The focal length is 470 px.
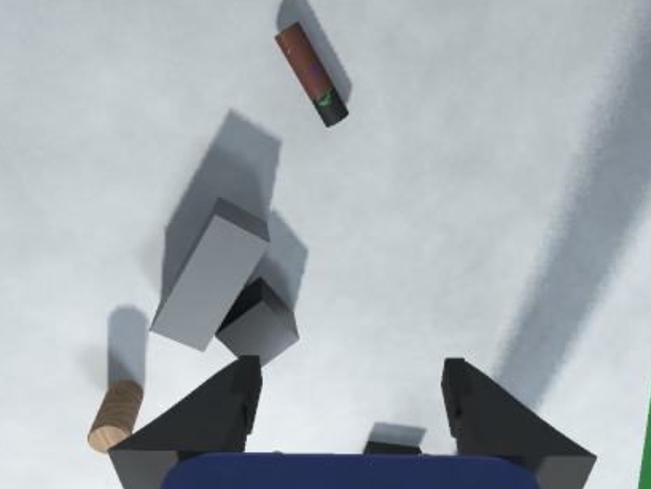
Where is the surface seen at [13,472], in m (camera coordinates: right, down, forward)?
(-0.195, 0.143, 0.299)

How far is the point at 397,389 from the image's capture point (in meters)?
0.33

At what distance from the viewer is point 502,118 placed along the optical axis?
271 millimetres

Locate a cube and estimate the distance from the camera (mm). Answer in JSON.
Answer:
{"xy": [258, 324], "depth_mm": 255}

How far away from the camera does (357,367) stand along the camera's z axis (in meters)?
0.31

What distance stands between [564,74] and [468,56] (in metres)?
0.06

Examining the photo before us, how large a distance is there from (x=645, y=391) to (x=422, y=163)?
280mm

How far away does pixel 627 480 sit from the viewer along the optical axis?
1.313 ft

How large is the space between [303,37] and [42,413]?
26.4cm

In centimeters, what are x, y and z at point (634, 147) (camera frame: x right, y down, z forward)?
(19.7, -6.2, 29.1)

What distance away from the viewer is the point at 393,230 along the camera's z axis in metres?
0.28

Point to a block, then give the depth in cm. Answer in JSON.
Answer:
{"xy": [210, 276], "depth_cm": 23.9}

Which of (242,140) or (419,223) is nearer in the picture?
(242,140)

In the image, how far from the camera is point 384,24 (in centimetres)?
24.5

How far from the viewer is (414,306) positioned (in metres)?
0.30

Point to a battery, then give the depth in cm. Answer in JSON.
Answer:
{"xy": [312, 74], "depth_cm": 23.4}

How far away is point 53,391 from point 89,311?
58 mm

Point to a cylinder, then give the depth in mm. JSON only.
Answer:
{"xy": [115, 414], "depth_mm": 258}

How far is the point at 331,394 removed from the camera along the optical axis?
0.32 m
